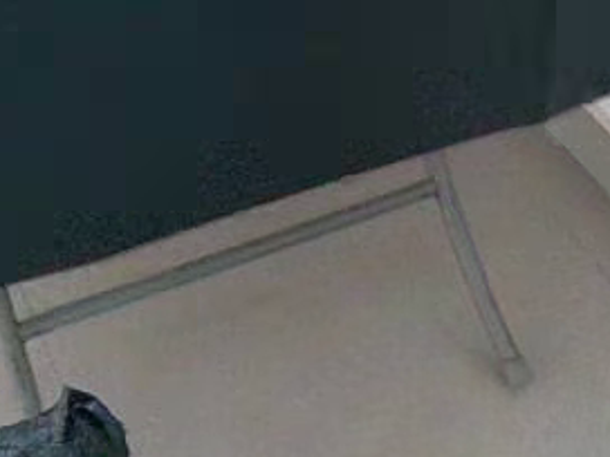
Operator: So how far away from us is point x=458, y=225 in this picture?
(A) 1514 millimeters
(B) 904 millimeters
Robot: B
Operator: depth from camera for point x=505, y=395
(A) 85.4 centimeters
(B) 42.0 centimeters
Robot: A
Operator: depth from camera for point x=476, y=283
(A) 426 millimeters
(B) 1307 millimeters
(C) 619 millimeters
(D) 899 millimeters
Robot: D
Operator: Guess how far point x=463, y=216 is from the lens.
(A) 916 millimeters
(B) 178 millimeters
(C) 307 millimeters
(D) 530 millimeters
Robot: A
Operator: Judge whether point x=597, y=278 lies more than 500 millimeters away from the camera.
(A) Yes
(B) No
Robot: A
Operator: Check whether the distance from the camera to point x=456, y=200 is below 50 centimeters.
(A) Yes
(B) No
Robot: B
